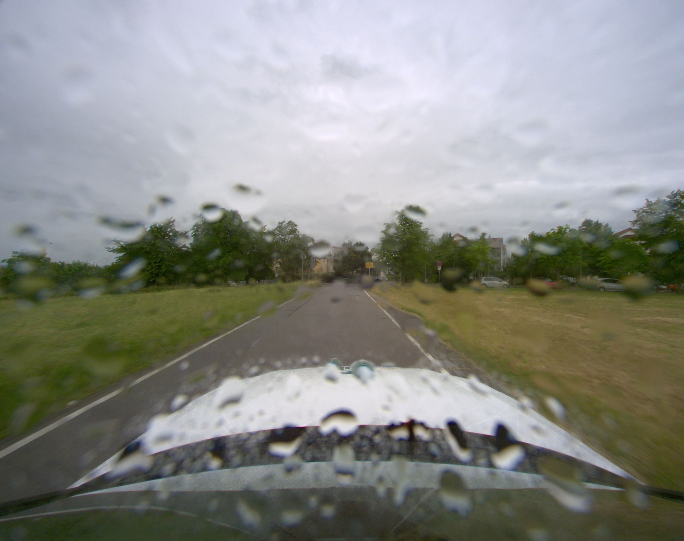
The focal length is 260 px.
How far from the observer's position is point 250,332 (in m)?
6.58

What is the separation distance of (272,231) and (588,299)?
35640 millimetres

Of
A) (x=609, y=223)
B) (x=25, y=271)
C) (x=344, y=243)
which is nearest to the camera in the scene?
(x=25, y=271)

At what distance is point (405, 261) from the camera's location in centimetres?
3112

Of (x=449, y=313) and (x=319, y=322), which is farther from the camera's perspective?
(x=449, y=313)

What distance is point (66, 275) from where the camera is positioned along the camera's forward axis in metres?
28.6

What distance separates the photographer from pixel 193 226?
33.0 metres

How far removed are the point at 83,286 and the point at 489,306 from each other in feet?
117

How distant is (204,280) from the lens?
31.4 m

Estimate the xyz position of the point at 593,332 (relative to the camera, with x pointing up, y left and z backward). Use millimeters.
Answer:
(-1465, -5718, -5935)

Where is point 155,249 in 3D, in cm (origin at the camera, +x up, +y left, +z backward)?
(212, 2138, -2866)

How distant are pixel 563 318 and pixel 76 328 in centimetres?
1411

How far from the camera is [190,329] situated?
6869mm

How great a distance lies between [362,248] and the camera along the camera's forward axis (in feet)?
180

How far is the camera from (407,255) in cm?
2882

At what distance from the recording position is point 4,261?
32.8 metres

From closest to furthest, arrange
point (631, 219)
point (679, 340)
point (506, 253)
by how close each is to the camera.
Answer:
point (679, 340) → point (631, 219) → point (506, 253)

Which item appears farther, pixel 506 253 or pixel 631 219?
pixel 506 253

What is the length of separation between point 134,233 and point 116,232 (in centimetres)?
332

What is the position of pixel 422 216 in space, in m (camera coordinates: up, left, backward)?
(6.17, -9.01, -30.30)

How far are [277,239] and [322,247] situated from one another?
29658mm

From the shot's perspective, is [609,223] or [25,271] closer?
[25,271]

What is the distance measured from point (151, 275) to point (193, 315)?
26.4 m
